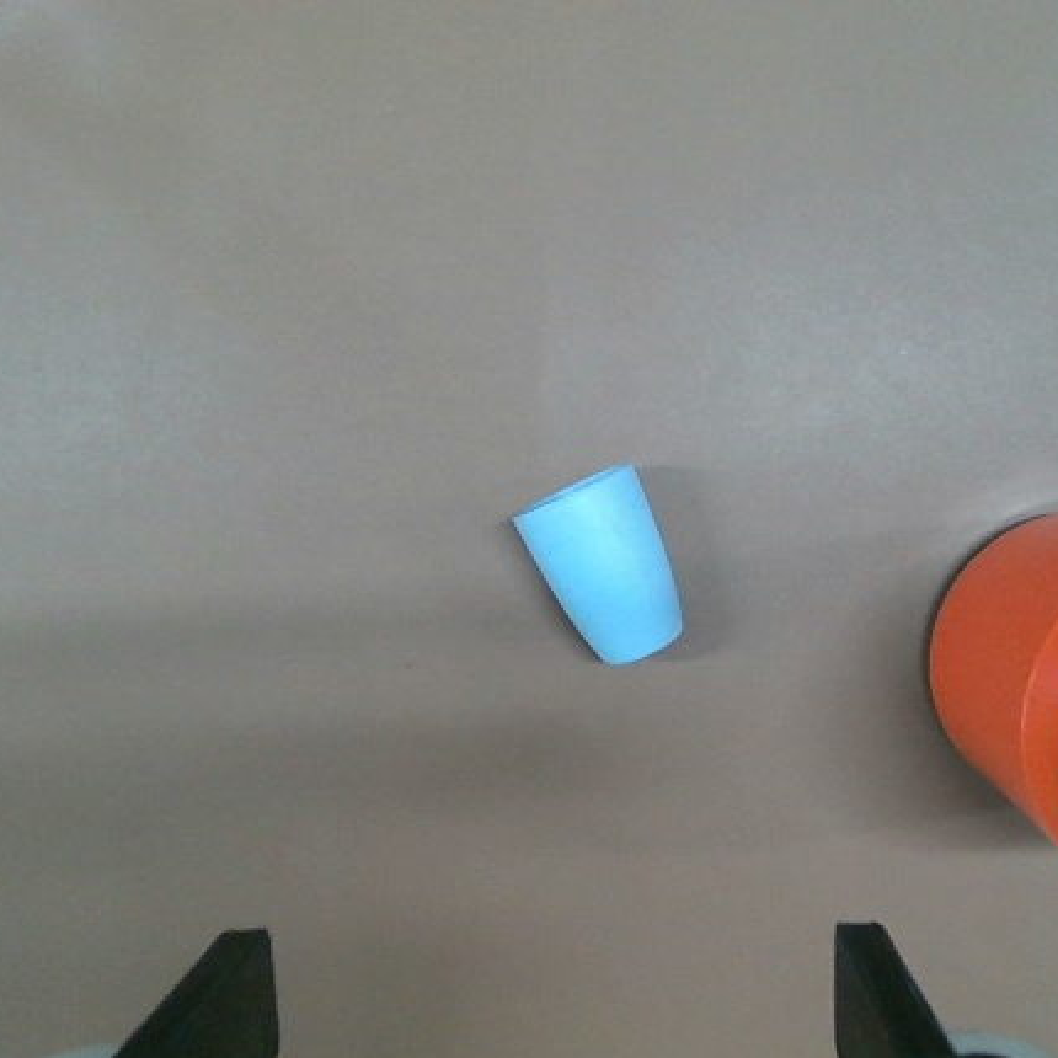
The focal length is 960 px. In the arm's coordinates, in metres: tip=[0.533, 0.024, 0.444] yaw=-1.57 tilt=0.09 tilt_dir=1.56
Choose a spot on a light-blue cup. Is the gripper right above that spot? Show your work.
Light-blue cup: at (594, 540)
Where the gripper would land: (655, 618)
Error right in the image ≈ -0.033 m
Error up in the image ≈ 0.047 m
Image right, in the arm's axes = (cos(yaw), sin(yaw)) = (cos(-1.57), sin(-1.57)) = (0.001, -1.000)
Image up, in the arm's axes = (-sin(yaw), cos(yaw)) = (1.000, 0.001)
Move = error right * image right + error up * image up = -0.033 * (0.001, -1.000) + 0.047 * (1.000, 0.001) = (0.047, 0.033) m
New position = tip + move = (0.533, 0.024) + (0.047, 0.033) = (0.580, 0.057) m
Distance to move = sqrt(0.047^2 + 0.033^2) = 0.057 m
Lined up (within 0.02 m)? 0.057 >= 0.02, so no
